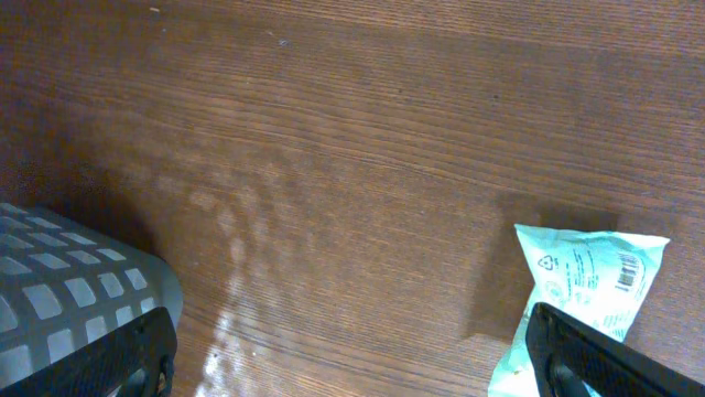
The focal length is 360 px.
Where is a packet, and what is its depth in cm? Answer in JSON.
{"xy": [593, 269], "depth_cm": 20.6}
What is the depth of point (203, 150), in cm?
30.5
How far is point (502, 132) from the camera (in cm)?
25.3
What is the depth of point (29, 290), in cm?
18.9
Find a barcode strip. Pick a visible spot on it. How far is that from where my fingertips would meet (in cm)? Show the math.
Where the fingertips would meet: pixel (349, 326), depth ≈ 9.5 cm
Barcode strip: pixel (630, 263), depth ≈ 20.9 cm
Ahead = object depth - fingertip depth = 20.9 - 9.5 = 11.4 cm
Right of the fingertips ≈ 16.5 cm
Down from the fingertips ≈ 0.4 cm
Straight-line distance = √(ahead² + right² + down²) = √(11.4² + 16.5² + 0.4²) = 20.1 cm
